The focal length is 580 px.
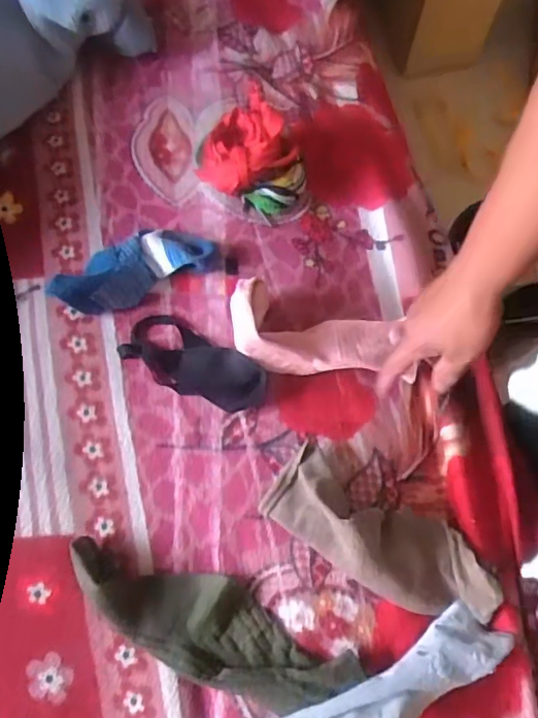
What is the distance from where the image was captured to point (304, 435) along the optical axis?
0.549m

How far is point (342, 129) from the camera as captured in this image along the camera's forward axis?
2.253 ft

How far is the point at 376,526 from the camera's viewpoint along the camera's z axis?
494 mm

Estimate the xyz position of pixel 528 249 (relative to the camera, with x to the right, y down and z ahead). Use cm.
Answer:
(16.5, -7.0, 36.7)

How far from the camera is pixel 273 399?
559mm

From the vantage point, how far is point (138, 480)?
1.781 ft

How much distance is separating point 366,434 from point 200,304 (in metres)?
0.211

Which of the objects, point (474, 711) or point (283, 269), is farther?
point (283, 269)

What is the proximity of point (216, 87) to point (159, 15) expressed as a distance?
126 millimetres

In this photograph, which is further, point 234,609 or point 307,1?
point 307,1

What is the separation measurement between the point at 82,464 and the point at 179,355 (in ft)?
0.456

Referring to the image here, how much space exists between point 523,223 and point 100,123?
0.515m

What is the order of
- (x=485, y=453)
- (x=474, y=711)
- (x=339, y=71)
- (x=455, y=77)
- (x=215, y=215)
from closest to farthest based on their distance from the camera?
(x=474, y=711), (x=485, y=453), (x=215, y=215), (x=339, y=71), (x=455, y=77)

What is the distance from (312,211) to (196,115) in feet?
0.607

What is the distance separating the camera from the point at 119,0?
644mm

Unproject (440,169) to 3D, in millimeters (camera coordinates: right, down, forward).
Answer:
(364, -402, 1223)

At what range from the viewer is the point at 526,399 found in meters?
0.369

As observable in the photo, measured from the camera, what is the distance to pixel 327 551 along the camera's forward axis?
502 millimetres

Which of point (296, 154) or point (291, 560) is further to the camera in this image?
point (296, 154)

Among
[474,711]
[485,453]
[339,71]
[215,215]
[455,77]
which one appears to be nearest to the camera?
[474,711]

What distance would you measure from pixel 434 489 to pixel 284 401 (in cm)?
16.6

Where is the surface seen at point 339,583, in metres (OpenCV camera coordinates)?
(0.062, 0.197, 0.505)

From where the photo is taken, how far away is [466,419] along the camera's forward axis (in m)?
0.559
